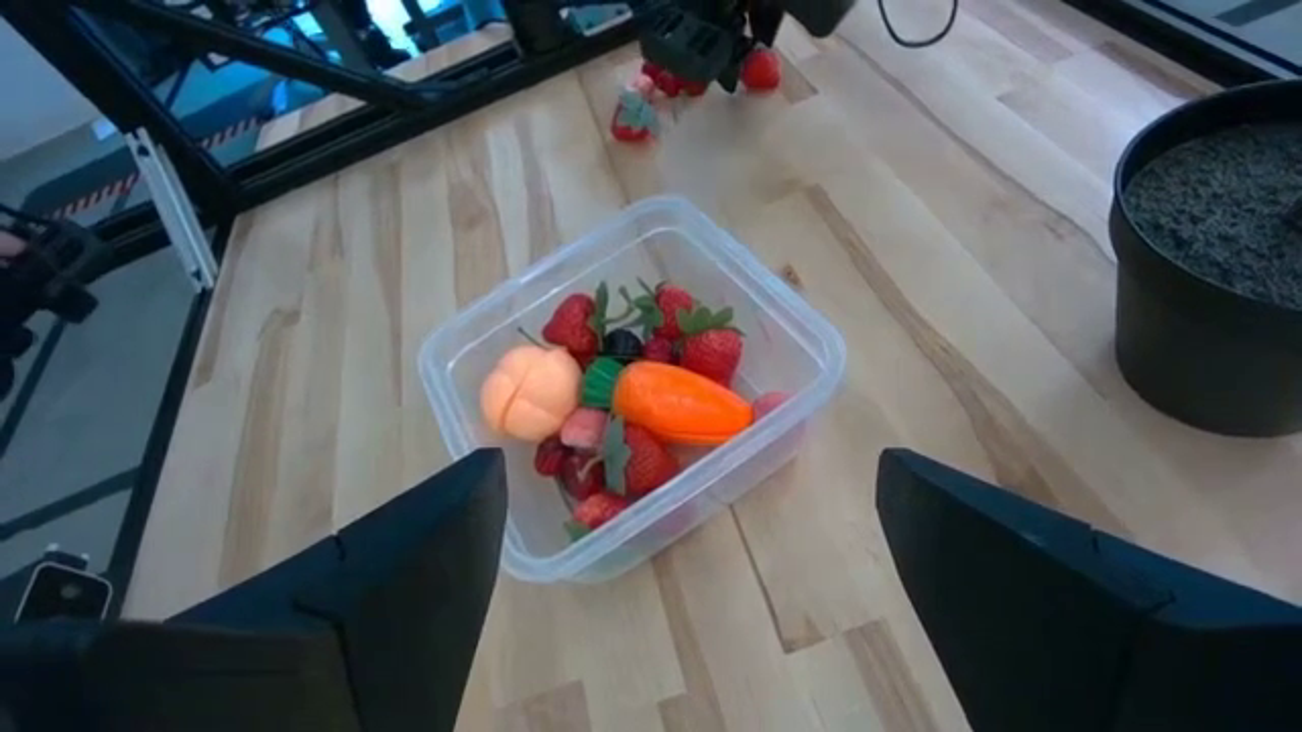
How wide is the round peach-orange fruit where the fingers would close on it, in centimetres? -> Roughly 5.2 centimetres.
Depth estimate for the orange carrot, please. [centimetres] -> Roughly 31.9 centimetres.
